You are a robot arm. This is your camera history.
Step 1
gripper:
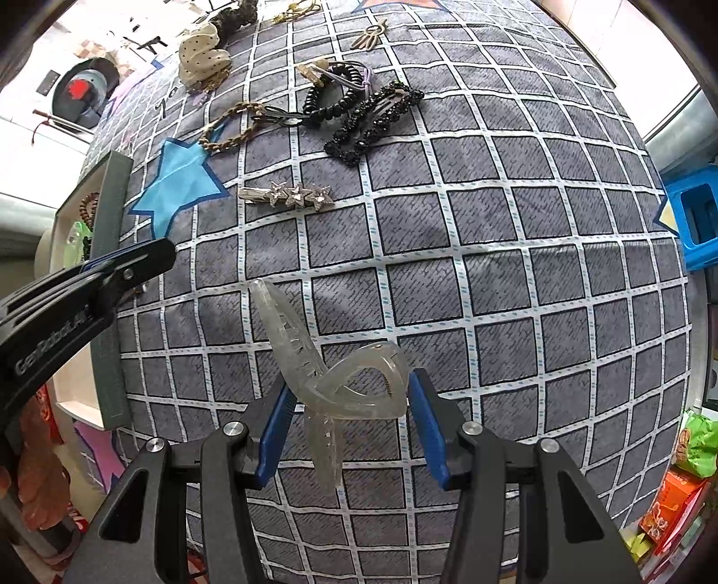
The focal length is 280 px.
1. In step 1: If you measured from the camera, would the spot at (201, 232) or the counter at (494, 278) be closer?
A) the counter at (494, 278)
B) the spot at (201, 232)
A) the counter at (494, 278)
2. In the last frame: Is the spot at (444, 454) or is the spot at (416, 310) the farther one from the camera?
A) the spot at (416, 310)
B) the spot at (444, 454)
A) the spot at (416, 310)
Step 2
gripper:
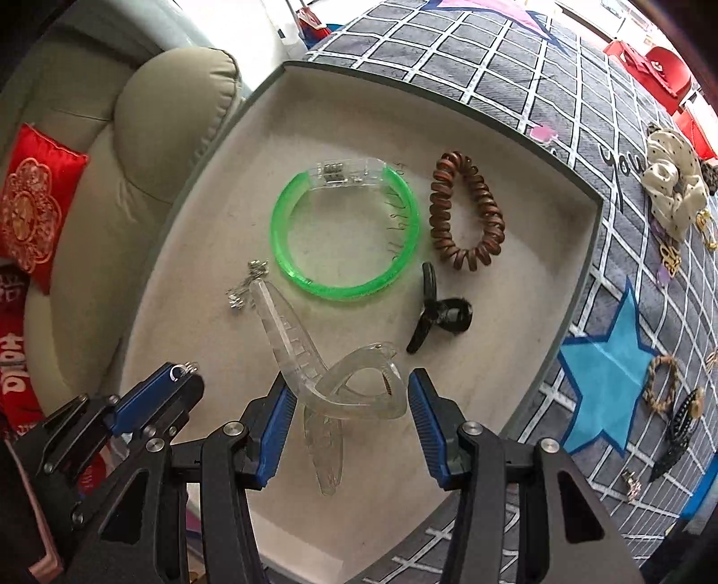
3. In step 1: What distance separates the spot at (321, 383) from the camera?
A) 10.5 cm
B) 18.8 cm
A) 10.5 cm
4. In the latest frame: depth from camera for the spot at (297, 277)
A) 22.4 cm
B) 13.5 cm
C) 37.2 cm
B) 13.5 cm
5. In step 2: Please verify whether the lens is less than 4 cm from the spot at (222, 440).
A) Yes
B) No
B) No
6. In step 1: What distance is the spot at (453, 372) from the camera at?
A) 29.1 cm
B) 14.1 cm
B) 14.1 cm
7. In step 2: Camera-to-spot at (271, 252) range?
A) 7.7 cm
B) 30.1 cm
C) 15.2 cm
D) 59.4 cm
C) 15.2 cm
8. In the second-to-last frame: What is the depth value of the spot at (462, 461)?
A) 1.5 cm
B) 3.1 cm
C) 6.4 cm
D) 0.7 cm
C) 6.4 cm
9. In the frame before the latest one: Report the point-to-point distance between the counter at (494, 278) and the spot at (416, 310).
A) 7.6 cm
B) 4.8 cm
B) 4.8 cm
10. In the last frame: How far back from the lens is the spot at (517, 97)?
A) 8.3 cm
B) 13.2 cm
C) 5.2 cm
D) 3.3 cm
B) 13.2 cm
